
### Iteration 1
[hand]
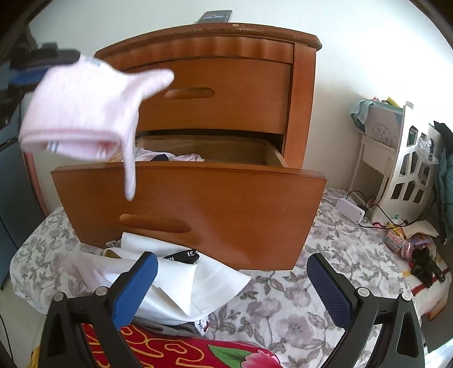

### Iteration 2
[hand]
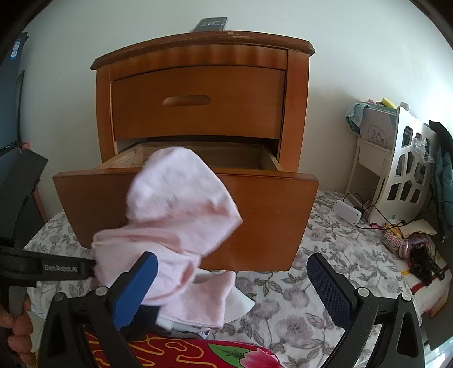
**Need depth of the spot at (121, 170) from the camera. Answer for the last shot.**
18.5 cm.

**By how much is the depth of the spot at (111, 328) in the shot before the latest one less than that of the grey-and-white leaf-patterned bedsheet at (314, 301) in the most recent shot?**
23.7 cm.


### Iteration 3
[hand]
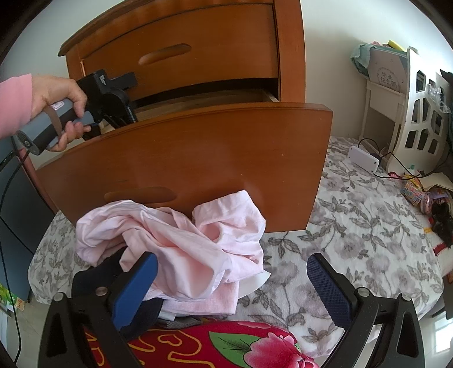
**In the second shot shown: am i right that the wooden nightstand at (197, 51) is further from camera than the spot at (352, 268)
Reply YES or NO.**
NO.

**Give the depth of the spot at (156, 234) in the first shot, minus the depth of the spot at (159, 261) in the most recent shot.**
10.0 cm.

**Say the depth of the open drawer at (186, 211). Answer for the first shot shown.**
18.6 cm.

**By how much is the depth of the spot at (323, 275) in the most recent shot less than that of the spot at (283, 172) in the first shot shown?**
8.3 cm.

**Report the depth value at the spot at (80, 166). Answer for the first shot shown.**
17.7 cm.

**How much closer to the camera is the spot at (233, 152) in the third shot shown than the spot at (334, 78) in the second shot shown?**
42.1 cm.

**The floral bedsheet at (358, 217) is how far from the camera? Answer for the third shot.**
32.6 cm.

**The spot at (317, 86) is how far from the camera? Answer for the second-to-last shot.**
58.9 cm.

